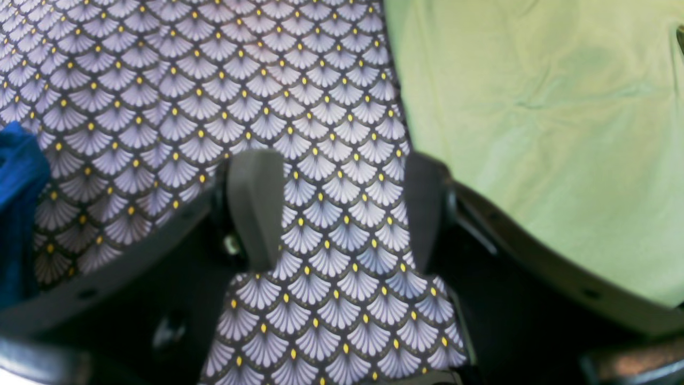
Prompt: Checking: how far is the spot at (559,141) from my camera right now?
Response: ~28.4 centimeters

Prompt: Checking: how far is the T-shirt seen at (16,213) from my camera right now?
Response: ~20.4 centimeters

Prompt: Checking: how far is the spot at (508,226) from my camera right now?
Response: ~7.3 centimeters

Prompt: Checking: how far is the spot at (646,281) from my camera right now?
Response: ~25.5 centimeters

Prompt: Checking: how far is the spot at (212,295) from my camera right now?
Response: ~8.2 centimeters

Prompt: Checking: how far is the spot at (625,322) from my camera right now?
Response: ~4.5 centimeters

